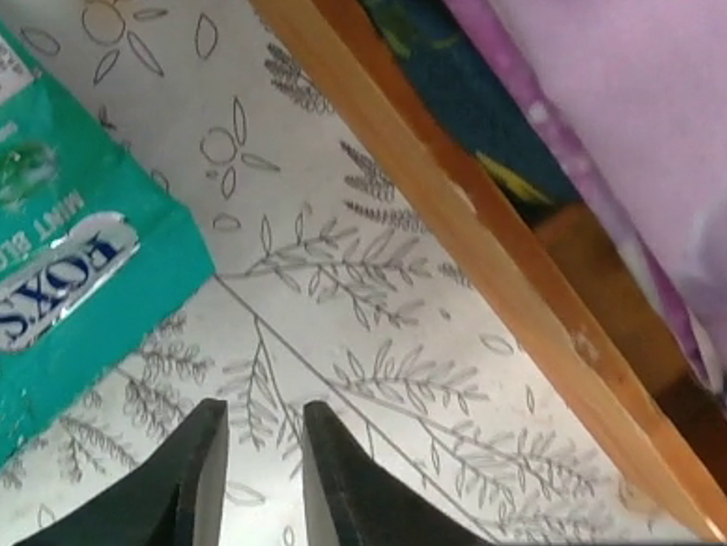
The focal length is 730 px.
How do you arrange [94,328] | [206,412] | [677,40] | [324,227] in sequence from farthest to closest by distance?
[324,227], [94,328], [206,412], [677,40]

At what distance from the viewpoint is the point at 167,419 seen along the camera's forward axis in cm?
17.6

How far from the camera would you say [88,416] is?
0.563ft

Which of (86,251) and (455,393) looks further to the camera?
(455,393)

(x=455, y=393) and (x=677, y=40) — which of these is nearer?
(x=677, y=40)

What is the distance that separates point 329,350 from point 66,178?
75 mm

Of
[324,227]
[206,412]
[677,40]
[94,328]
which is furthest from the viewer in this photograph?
[324,227]

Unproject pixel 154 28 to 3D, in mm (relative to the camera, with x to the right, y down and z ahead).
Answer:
(-47, -54, 161)

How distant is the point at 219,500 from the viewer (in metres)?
0.128

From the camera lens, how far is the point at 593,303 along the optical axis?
7.28 inches

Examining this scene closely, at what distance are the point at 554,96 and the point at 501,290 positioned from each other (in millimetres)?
65

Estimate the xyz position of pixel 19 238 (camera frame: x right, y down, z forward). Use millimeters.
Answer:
(-71, -7, 143)

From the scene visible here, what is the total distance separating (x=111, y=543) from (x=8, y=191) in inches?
3.61

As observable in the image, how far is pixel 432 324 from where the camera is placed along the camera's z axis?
0.184 m

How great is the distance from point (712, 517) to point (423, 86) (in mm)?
105

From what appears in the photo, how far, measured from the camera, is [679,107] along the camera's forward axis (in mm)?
101

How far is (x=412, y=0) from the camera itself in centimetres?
11.1

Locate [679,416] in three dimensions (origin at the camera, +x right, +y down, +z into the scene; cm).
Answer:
(8.1, 3.7, 19.4)

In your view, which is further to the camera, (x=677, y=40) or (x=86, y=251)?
(x=86, y=251)

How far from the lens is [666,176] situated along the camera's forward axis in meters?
0.105

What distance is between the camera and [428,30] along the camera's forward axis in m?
0.113

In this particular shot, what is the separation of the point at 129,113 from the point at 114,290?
41mm

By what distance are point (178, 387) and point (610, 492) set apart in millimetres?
120
